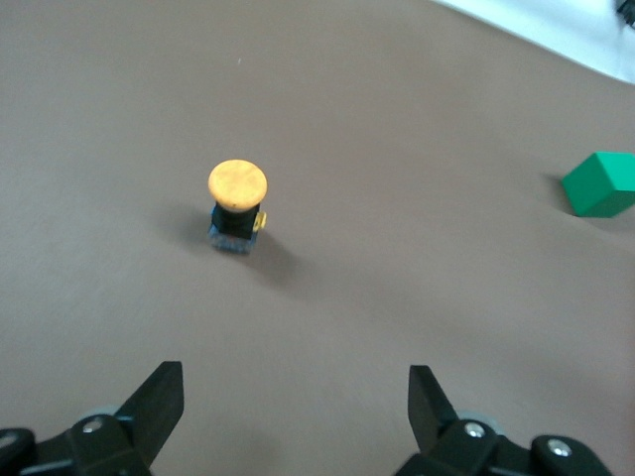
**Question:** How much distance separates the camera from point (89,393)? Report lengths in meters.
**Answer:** 0.243 m

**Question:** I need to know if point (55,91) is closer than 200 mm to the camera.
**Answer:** No

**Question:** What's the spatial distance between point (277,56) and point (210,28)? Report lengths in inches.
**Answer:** 3.1 in

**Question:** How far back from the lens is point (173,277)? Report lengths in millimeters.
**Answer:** 287 mm

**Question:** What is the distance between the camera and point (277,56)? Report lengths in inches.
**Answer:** 16.5 in

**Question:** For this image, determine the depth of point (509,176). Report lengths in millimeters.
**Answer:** 407 mm

